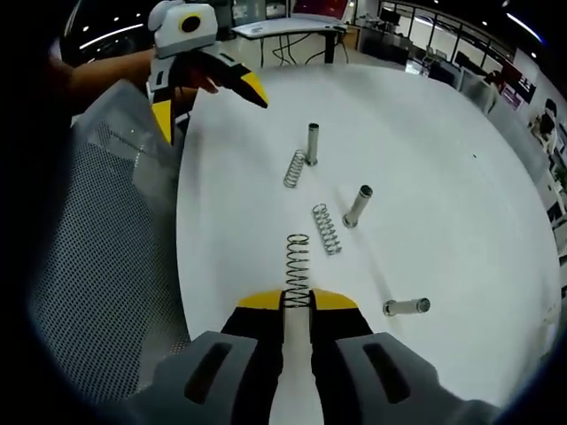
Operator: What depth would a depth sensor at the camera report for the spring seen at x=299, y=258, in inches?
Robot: 6.9 in
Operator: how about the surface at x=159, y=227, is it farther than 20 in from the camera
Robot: no
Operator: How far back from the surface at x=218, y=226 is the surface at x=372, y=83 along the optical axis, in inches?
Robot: 8.0 in
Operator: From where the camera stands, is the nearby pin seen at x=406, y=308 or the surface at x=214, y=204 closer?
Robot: the nearby pin seen at x=406, y=308
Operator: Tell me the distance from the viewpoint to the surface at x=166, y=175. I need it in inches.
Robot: 9.3 in
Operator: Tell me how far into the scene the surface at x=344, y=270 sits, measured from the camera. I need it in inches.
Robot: 6.6 in
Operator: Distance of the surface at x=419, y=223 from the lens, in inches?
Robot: 7.4 in
